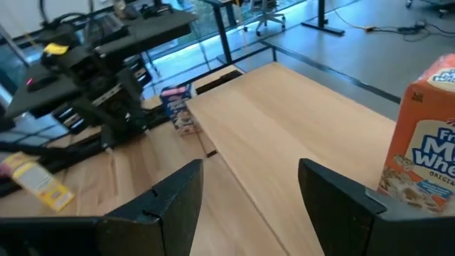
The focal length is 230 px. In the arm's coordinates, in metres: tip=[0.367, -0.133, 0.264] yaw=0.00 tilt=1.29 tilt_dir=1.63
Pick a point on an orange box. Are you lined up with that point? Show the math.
Orange box: at (417, 178)
Where the gripper would land, going straight down: below the image
Error right in the image ~ 0.109 m
Error up in the image ~ 0.033 m
Image right, in the arm's axes = (cos(yaw), sin(yaw)) = (cos(0.00), sin(0.00)) = (1.000, 0.000)
Image up, in the arm's axes = (-sin(yaw), cos(yaw)) = (0.000, 1.000)
Move = error right * image right + error up * image up = 0.109 * (1.000, 0.000) + 0.033 * (0.000, 1.000) = (0.109, 0.033) m
New position = tip + move = (0.367, -0.133) + (0.109, 0.033) = (0.476, -0.100) m
Length of the move = sqrt(0.109**2 + 0.033**2) = 0.114 m
Lined up (within 0.02 m)? 0.114 >= 0.02, so no
